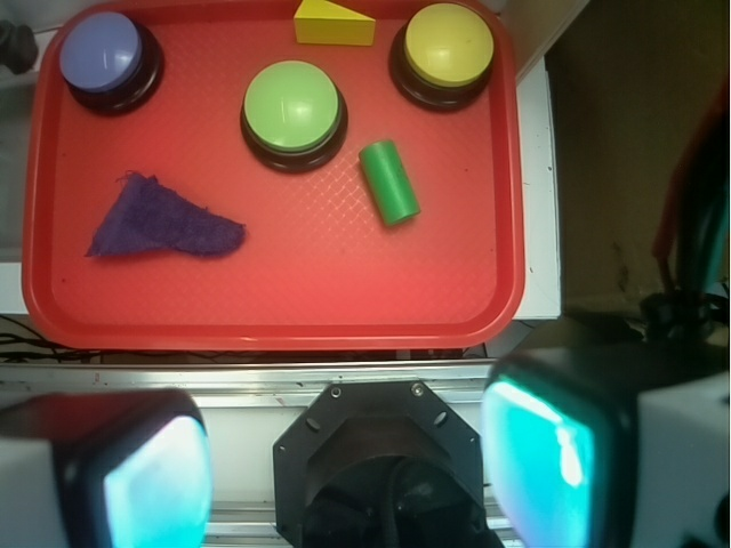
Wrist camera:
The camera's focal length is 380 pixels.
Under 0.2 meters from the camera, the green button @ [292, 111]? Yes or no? No.
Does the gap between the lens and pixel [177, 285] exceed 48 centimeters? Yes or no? No.
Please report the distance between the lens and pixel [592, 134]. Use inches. 12.1 inches.
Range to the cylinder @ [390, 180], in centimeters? 28.1 centimeters.
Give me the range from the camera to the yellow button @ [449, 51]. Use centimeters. 28.0 centimeters.
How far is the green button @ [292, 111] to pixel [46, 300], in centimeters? 24.6 centimeters.
